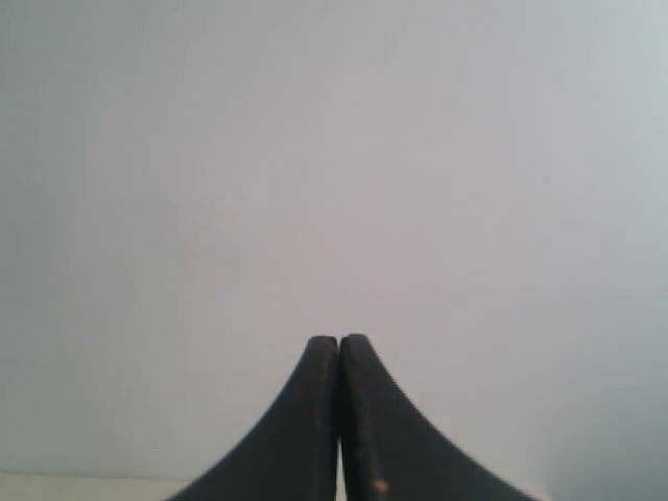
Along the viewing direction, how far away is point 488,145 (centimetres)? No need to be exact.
57 cm.
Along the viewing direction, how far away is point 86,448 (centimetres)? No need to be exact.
65 cm.
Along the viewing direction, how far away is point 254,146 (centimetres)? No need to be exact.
55 cm.
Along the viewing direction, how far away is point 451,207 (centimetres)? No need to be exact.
59 cm.
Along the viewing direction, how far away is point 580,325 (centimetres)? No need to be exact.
65 cm.
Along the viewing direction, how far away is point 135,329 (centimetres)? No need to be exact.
62 cm.
